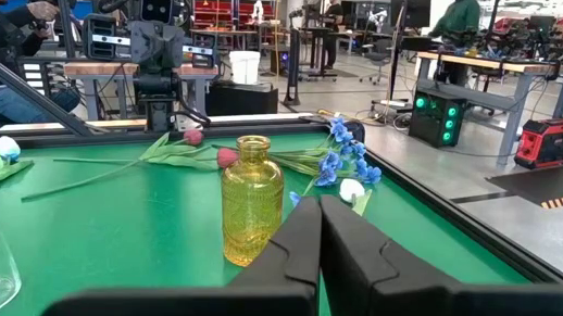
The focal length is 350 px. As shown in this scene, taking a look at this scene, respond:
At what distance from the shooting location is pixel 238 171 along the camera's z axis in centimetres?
32.1

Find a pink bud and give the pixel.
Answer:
[226, 158]

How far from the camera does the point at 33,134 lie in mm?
668

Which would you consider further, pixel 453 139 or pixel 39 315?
pixel 453 139

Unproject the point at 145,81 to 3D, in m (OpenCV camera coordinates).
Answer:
(-0.252, -0.141, 0.643)

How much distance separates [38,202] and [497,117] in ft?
13.832

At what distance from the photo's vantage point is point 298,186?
0.533 meters

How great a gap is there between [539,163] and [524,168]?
0.140 metres

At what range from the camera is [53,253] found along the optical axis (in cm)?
36.4

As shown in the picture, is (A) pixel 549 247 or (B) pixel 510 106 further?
(B) pixel 510 106

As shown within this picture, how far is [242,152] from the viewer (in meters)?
0.323

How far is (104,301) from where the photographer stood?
34 mm

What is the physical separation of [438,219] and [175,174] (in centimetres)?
39.4

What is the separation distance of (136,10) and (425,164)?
279.5cm

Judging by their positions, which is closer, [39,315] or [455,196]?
[39,315]

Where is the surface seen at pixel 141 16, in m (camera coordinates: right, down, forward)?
(-0.197, -0.199, 0.488)

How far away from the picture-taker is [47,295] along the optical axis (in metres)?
0.309

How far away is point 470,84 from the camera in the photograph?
3513 mm
